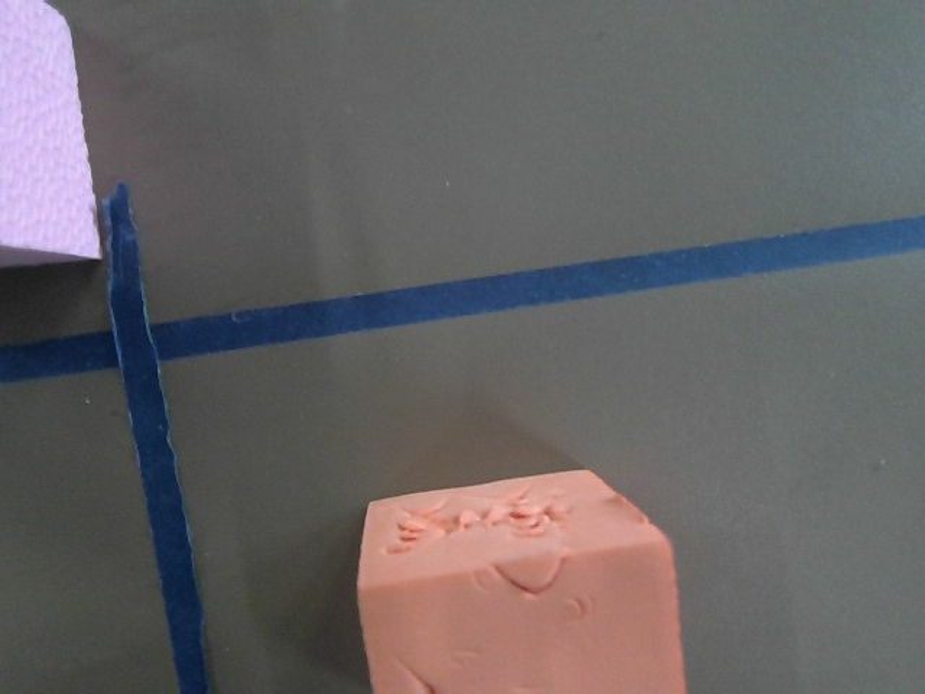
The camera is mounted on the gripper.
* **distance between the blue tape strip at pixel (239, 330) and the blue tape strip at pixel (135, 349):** 2.7 centimeters.
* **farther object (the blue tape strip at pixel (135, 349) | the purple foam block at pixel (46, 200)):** The blue tape strip.
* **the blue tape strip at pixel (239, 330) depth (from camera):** 17.6 centimeters.
